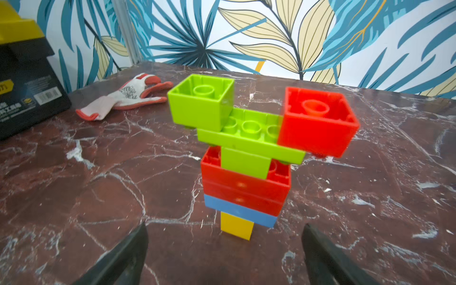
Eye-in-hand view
Question: Tool tip moves 6 cm along its heading. Still short of the lime green lego brick at column 200, row 112 afterwards? Yes or no?
Answer: no

Question: Is the gripper's aim off the lime green lego brick at column 200, row 112 by no more than 3 cm? Yes or no?
Answer: no

